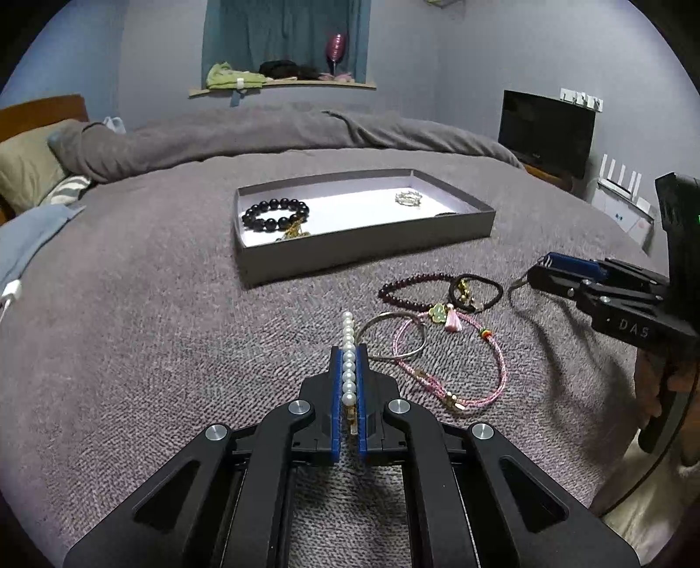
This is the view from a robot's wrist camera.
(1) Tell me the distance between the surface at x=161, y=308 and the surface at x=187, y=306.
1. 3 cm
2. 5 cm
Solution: 1. 3 cm
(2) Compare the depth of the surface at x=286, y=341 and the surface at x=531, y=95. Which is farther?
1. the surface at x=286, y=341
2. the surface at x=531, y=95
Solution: 2. the surface at x=531, y=95
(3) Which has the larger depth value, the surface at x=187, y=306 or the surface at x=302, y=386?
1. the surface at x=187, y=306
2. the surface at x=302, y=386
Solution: 1. the surface at x=187, y=306
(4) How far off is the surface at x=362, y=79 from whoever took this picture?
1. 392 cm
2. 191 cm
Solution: 2. 191 cm
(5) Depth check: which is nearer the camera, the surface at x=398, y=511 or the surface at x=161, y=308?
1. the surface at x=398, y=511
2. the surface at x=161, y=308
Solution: 1. the surface at x=398, y=511
